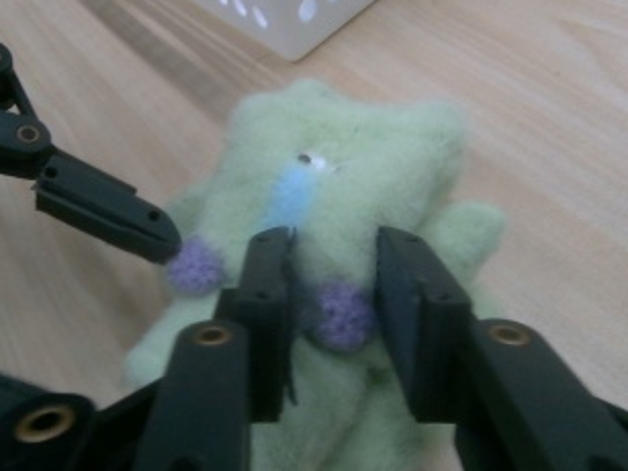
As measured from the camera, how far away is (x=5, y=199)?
0.199 meters

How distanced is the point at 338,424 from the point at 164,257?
0.071 m

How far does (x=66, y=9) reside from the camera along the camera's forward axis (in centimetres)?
26.6

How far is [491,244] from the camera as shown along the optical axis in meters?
0.105

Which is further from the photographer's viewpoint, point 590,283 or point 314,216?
point 590,283

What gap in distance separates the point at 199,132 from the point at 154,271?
0.218 ft

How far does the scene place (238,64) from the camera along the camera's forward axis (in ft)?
0.684

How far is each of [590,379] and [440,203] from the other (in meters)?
0.065

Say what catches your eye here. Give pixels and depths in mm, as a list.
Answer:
- fuzzy pale-green plush toy (371, 162): 99 mm
- purple pompom (342, 316): 88 mm
- empty white perforated basket (309, 13): 183 mm

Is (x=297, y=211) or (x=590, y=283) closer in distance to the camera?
(x=297, y=211)

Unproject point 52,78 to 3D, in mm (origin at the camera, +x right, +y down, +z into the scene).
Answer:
(-144, -86, 235)

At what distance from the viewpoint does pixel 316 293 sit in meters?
0.091

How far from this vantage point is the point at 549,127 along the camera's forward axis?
0.522 ft

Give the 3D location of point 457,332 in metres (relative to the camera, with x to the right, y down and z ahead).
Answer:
(0.023, 0.016, 0.072)

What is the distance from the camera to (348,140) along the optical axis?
0.358 feet

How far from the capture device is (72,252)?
0.177 m

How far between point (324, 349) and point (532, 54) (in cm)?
15.2

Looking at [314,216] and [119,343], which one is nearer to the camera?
[314,216]
